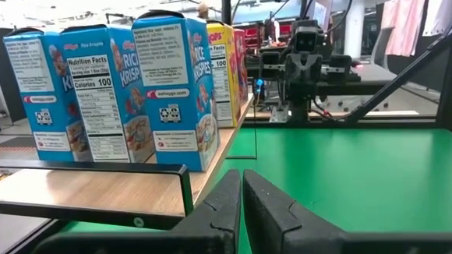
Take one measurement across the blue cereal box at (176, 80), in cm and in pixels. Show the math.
Physical size ≈ 11.9 cm
Edge pixels: (166, 11), (190, 169)
Size in the image = √((190 − 166)² + (169 − 11)²) = 160 px
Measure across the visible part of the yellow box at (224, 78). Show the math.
Physical size ≈ 11.8 cm
Edge pixels: (219, 22), (229, 126)
Size in the image = √((229 − 219)² + (126 − 22)²) = 104 px
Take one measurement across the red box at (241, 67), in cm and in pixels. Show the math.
Physical size ≈ 11.5 cm
Edge pixels: (239, 29), (243, 102)
Size in the image = √((243 − 239)² + (102 − 29)²) = 73 px
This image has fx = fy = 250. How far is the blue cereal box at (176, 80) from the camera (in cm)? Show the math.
Distance from the camera = focal length × physical size / size in the image = 250 × 11.9 / 160 = 18.6 cm
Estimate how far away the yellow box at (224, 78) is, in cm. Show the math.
Distance from the camera = focal length × physical size / size in the image = 250 × 11.8 / 104 = 28.4 cm
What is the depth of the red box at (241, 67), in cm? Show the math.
Distance from the camera = focal length × physical size / size in the image = 250 × 11.5 / 73 = 39.4 cm
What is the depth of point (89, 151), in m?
0.232
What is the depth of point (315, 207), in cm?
37.8
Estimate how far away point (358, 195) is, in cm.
39.4
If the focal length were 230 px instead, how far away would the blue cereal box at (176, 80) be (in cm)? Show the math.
Distance from the camera = focal length × physical size / size in the image = 230 × 11.9 / 160 = 17.1 cm
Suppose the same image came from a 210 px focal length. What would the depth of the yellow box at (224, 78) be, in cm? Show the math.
Distance from the camera = focal length × physical size / size in the image = 210 × 11.8 / 104 = 23.8 cm
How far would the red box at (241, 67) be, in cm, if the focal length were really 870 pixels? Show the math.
Distance from the camera = focal length × physical size / size in the image = 870 × 11.5 / 73 = 137.1 cm
